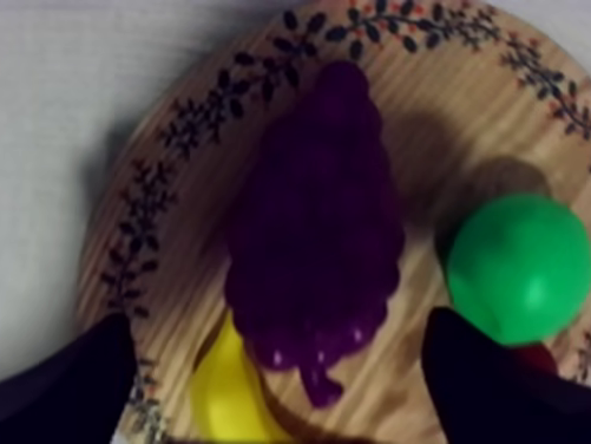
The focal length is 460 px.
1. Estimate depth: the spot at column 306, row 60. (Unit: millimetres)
165 millimetres.
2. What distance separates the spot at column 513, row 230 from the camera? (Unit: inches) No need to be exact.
6 inches.
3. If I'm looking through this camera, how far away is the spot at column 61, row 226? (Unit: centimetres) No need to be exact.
18 centimetres.
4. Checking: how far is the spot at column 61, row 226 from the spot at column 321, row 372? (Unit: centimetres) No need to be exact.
13 centimetres.
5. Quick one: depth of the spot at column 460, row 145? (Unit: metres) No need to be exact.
0.19 metres.
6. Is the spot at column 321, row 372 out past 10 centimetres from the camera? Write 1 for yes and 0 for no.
1
